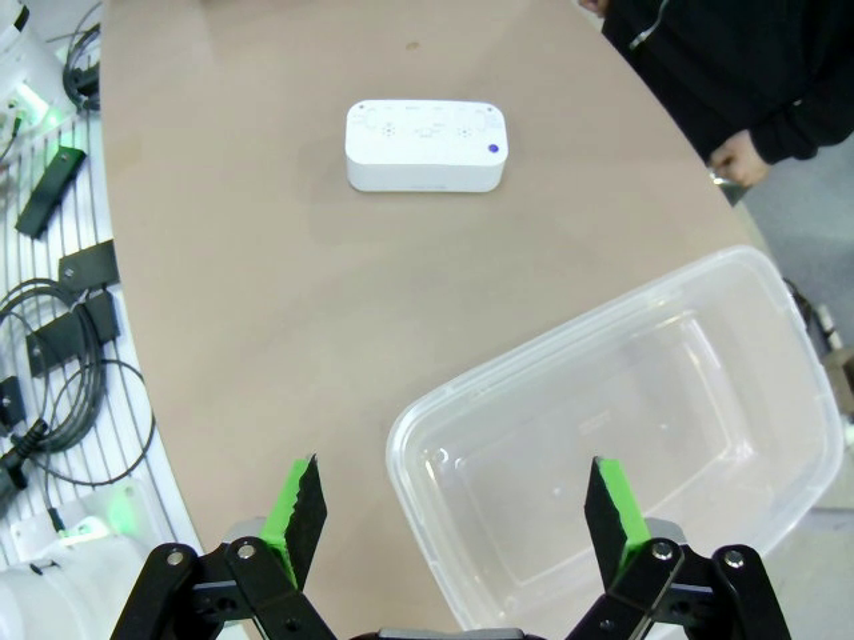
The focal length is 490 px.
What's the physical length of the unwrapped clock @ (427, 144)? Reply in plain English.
I make the unwrapped clock @ (427, 144) about 13.7cm.

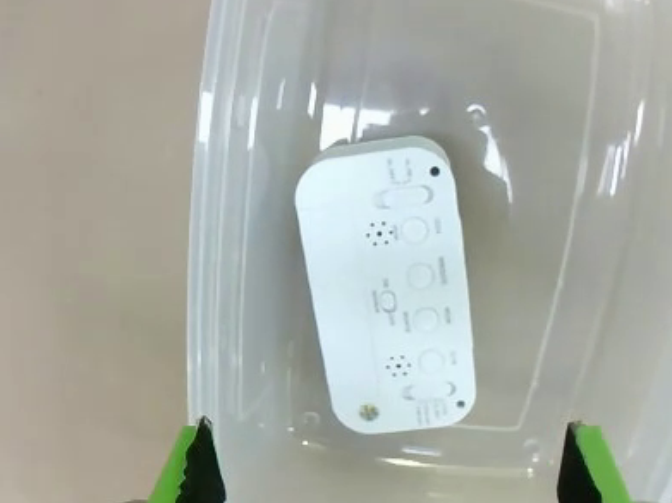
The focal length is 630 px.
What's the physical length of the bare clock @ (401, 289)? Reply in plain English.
I make the bare clock @ (401, 289) about 13.9cm.

